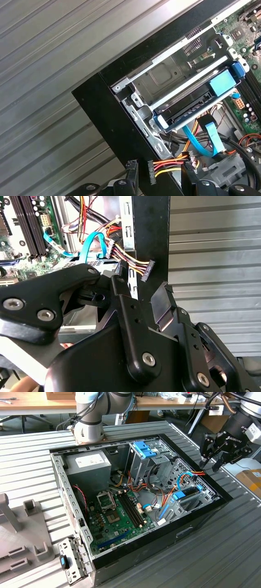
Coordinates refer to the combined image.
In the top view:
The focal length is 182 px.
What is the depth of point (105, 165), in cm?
37.2
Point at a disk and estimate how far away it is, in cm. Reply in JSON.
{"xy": [192, 105], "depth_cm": 21.3}
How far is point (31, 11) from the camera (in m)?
0.35
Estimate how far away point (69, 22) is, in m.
0.35
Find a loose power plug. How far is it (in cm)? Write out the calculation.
Pixel: (151, 166)
Edge pixels: (150, 160), (153, 184)
Span in the image = √((153 - 150)² + (184 - 160)²) = 24 px
Actual span ≈ 2.4 cm
Depth = focal length · actual span / span in the image = 182 · 2.4 / 24 = 18.2 cm
